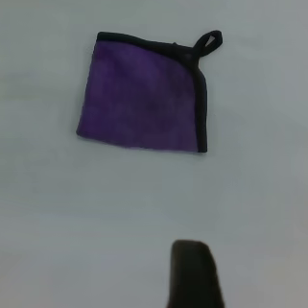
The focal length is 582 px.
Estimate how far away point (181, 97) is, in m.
0.550
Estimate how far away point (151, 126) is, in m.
0.536
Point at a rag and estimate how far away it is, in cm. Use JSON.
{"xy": [143, 91], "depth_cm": 55.0}
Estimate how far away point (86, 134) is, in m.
0.531
